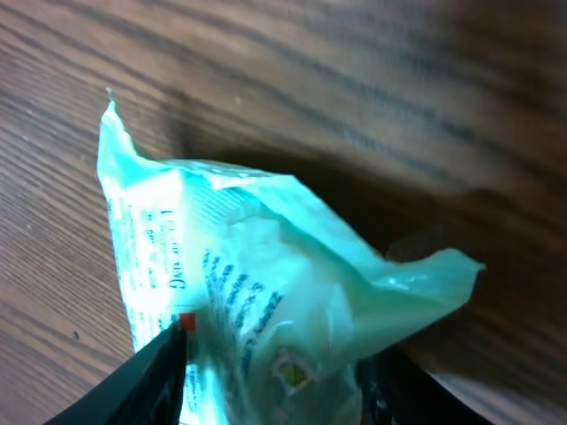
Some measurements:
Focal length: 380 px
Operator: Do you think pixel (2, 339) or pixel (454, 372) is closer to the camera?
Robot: It looks like pixel (454, 372) is nearer.
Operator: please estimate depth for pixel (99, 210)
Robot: Looks like 12.5 cm.
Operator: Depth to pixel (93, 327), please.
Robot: Close to 15.1 cm.
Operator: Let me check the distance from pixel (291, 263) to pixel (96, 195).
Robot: Somewhere around 7.9 cm.
